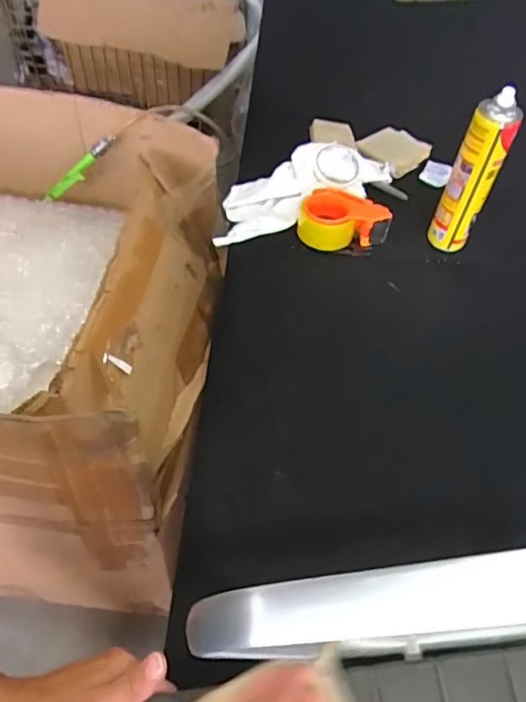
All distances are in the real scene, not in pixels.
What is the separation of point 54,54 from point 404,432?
210.8cm

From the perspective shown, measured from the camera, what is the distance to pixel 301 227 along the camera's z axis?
923 mm

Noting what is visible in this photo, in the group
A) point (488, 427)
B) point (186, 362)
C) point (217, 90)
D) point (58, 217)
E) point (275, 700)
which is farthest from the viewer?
point (217, 90)

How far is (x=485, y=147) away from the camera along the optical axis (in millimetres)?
792

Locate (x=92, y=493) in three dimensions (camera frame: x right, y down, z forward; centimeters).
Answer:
(-22.3, 18.6, 70.4)

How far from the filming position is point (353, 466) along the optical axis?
804 mm

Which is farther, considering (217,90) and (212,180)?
(217,90)

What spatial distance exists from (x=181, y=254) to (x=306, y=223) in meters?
0.235

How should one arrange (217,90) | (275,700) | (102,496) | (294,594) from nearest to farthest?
1. (294,594)
2. (275,700)
3. (102,496)
4. (217,90)

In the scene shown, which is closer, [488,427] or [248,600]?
[248,600]

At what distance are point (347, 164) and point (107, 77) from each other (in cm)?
170.1

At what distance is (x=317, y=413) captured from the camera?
2.678ft

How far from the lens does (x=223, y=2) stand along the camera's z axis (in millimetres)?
1979

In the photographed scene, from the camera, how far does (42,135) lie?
3.315ft

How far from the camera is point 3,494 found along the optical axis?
0.715m

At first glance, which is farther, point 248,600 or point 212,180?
point 212,180

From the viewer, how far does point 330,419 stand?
0.809 meters

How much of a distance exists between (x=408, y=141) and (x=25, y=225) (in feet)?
2.591

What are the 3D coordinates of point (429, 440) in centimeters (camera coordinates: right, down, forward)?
(24.6, 13.2, 79.6)

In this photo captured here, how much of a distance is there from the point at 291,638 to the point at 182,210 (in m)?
0.820

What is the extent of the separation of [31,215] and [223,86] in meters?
1.375

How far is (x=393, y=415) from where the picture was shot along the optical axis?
2.608ft

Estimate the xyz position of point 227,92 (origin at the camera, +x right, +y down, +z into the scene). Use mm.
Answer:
(-139, -1021, 2132)
